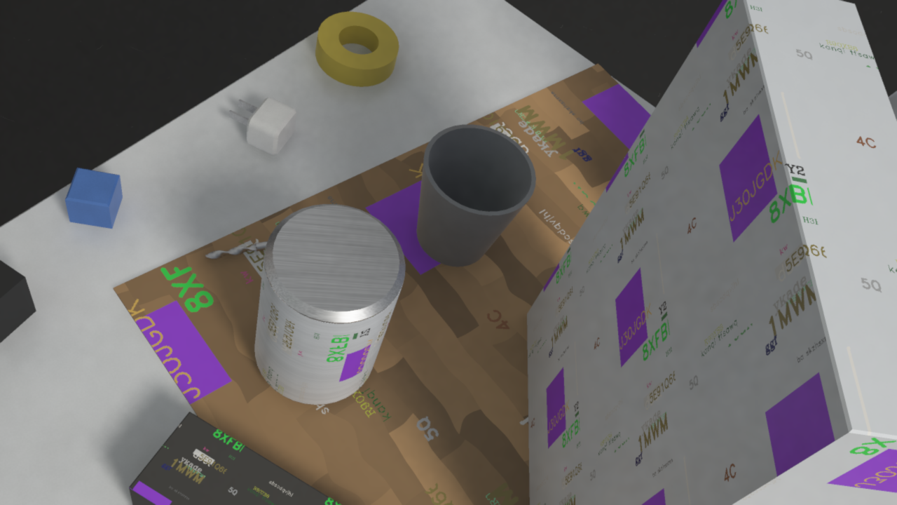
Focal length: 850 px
camera to the can near (326, 301) distance pls
Answer:
0.424 metres.
What is the Euclidean distance between the can near (326, 301) and the point at (798, 223)?
Answer:
0.232 metres.
distance from camera to the block near (94, 198)?
Answer:
0.525 metres.
How far does the camera sit from the point at (312, 202)?
Answer:
0.592 metres.
Which one is deeper in the image, the cup near (473, 182) or the point at (798, 223)?
Answer:
The cup near (473, 182).
If I'm looking through this camera, how far away is the point at (884, 355)?
Answer:
0.254 metres.
What's the camera's distance to the point at (439, 214)?
Answer:
0.541 metres.
